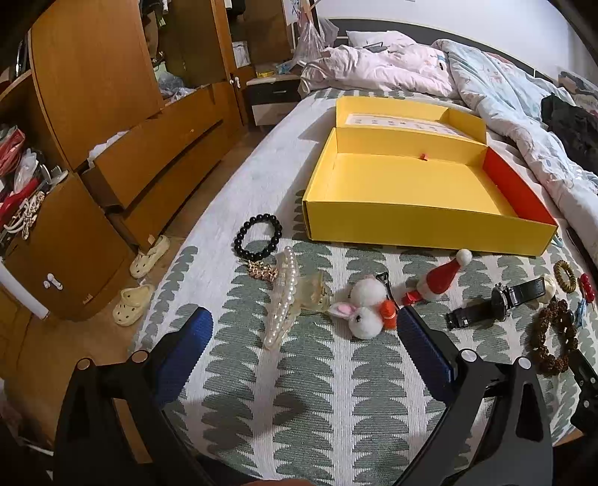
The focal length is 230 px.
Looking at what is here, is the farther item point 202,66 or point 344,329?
point 202,66

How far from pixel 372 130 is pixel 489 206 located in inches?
9.72

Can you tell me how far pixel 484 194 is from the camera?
0.921 feet

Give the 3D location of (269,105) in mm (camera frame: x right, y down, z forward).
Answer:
(-217, -985, 1424)

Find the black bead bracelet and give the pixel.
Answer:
(259,235)

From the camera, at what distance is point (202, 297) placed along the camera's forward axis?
233mm

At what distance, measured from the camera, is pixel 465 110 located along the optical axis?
58.9cm

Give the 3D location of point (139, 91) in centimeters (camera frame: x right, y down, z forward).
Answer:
(-55.7, -53.4, 52.4)

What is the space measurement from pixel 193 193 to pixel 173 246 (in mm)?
371

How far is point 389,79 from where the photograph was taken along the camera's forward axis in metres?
0.704

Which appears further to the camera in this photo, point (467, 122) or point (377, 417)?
point (467, 122)

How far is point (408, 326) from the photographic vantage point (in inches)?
3.64

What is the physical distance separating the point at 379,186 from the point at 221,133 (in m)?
1.125

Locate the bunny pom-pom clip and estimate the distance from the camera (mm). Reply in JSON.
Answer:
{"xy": [364, 308], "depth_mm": 187}

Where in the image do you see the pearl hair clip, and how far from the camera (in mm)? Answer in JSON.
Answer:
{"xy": [281, 299], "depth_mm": 206}

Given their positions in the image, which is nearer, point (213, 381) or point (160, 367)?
point (160, 367)

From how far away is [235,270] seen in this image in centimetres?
25.6

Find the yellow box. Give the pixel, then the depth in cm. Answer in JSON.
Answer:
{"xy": [419, 220], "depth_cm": 21.0}

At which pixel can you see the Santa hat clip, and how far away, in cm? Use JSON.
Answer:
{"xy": [441, 278], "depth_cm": 18.3}

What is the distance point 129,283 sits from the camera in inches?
32.30

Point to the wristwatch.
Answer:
(497, 300)

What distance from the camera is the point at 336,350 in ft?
0.609

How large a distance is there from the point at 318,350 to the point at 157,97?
921 mm
